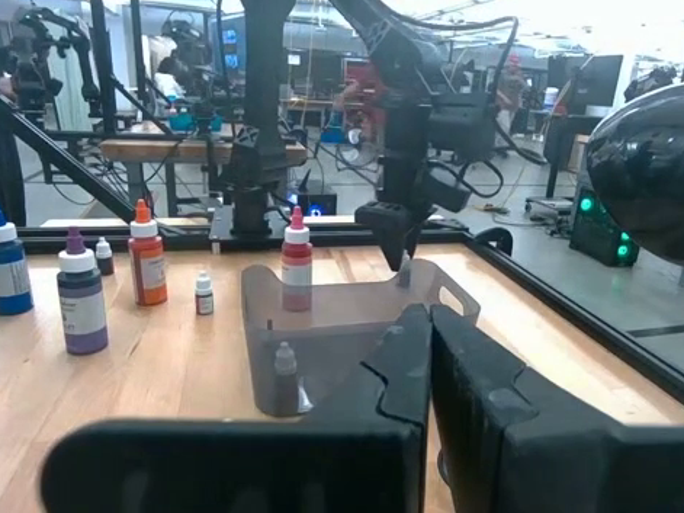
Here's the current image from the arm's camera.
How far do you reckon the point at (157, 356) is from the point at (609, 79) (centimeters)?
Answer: About 411.1 cm.
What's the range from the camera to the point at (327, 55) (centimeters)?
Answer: The depth is 337.8 cm.
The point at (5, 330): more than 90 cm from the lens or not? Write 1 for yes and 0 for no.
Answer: 0
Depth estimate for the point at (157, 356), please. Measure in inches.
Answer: I'd estimate 18.6 in.
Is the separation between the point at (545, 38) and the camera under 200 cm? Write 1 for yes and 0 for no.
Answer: 0
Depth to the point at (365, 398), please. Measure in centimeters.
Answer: 6.5 cm from the camera.
